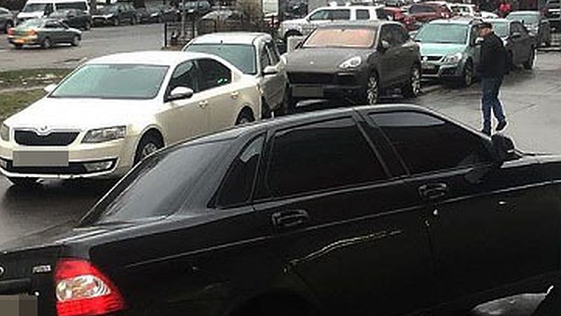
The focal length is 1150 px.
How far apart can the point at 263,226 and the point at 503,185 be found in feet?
6.05

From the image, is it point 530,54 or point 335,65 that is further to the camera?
point 530,54

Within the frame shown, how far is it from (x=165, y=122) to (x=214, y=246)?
8467mm

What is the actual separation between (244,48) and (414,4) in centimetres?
4158

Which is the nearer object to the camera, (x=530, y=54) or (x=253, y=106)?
(x=253, y=106)

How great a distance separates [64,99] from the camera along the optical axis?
13.9 metres

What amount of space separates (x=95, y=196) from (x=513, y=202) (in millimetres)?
7147

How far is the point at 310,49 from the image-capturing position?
23.1m

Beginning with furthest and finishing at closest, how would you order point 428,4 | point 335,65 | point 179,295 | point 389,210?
1. point 428,4
2. point 335,65
3. point 389,210
4. point 179,295

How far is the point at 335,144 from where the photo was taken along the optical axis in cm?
625

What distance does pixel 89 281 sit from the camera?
16.9ft

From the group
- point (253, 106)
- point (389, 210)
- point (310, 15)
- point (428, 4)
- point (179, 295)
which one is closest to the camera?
point (179, 295)

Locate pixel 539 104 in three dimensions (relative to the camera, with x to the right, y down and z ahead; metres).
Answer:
(4.88, -1.01, 21.39)

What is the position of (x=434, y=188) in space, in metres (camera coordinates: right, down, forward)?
(0.86, 0.17, 6.39)

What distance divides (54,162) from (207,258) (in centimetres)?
784

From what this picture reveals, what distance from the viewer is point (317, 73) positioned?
2202cm

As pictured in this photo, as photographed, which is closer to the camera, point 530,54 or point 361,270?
point 361,270

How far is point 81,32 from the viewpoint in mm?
62304

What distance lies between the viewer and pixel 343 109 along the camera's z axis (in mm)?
6545

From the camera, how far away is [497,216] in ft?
21.8

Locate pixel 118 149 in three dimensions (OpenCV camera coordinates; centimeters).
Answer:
(-178, -9, 1288)

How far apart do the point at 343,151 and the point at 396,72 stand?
689 inches

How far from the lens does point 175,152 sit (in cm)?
649
